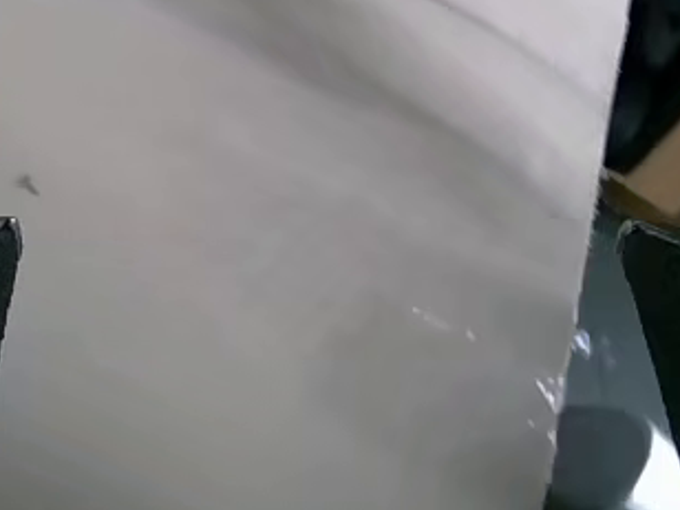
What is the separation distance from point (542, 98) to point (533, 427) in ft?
0.601

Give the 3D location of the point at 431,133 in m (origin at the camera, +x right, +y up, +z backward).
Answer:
(0.036, 0.049, -0.354)

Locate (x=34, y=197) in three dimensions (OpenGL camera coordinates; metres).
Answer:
(-0.093, 0.017, -0.255)

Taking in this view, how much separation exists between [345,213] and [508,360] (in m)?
0.072

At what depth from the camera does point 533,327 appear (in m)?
0.301

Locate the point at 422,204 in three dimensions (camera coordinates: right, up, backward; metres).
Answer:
(0.029, 0.019, -0.322)

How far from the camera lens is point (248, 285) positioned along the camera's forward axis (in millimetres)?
265

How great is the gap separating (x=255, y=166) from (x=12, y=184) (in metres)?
0.085

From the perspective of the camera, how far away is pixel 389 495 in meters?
0.236

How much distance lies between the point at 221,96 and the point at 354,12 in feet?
0.340

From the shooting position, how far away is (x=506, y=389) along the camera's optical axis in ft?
0.912

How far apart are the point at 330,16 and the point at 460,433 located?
20.6 centimetres

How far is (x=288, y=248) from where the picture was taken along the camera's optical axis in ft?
0.925

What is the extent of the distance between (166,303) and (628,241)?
0.542 feet

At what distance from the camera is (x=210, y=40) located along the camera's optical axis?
341 millimetres

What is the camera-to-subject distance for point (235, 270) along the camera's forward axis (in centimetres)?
26.7

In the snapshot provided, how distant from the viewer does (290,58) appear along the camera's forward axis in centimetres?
35.2

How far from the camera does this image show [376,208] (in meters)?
0.311

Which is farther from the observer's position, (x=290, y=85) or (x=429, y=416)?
(x=290, y=85)

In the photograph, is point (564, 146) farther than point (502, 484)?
Yes

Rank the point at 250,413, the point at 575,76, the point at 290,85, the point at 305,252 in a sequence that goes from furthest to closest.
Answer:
the point at 575,76, the point at 290,85, the point at 305,252, the point at 250,413

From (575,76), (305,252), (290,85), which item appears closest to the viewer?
(305,252)
